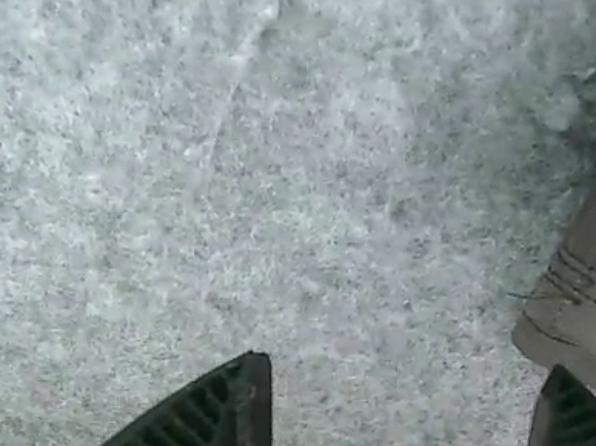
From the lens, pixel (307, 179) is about 17.4 centimeters away.
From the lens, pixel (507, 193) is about 17.3 centimeters away.
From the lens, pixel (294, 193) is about 17.6 centimeters away.
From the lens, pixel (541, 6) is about 15.5 centimeters away.
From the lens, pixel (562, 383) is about 12.0 centimeters away.
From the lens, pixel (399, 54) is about 16.1 centimeters away.
